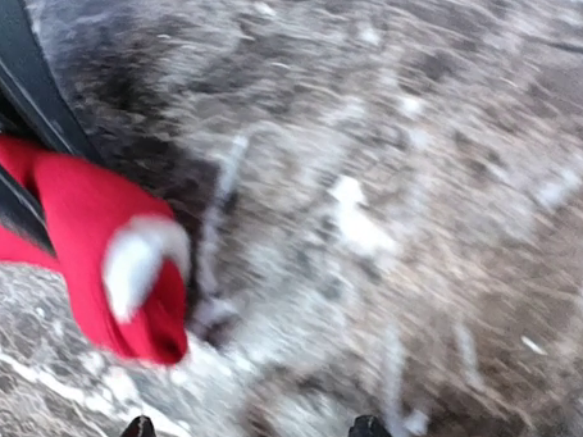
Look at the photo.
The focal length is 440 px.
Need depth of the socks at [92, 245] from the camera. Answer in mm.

82 millimeters, roughly.

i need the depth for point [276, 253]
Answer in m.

Somewhere near 0.105 meters.

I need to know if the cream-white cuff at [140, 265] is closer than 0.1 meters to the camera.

yes

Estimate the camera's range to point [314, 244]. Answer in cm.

Estimated at 10.2 centimeters.

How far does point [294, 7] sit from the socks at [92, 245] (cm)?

Approximately 8.0 centimeters.

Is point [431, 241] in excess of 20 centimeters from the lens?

no

